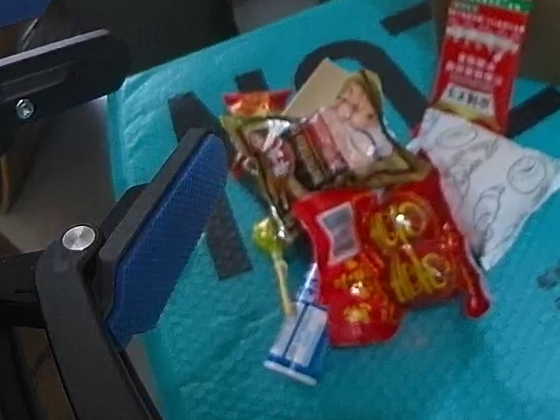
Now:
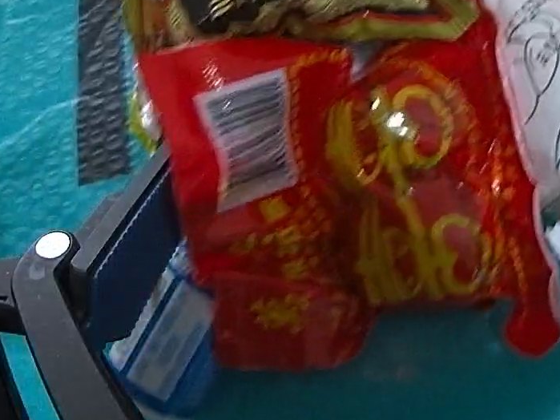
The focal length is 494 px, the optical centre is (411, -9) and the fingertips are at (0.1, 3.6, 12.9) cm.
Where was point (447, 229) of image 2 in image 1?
[428, 260]
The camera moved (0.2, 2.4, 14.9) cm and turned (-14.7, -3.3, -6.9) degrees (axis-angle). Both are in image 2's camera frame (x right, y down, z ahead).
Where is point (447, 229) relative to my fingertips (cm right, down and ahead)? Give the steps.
Same point in image 1: (428, 260)
Lens distortion: too large to triangulate
Estimated depth ≈ 9.8 cm
Right of the camera ≈ 0.8 cm
Down from the camera ≈ 5.1 cm
Offset = (right, down, depth) − fingertips = (0.8, 5.1, 9.8) − (0.1, 3.6, 12.9) = (0.7, 1.5, -3.1) cm
Between the fingers? maybe
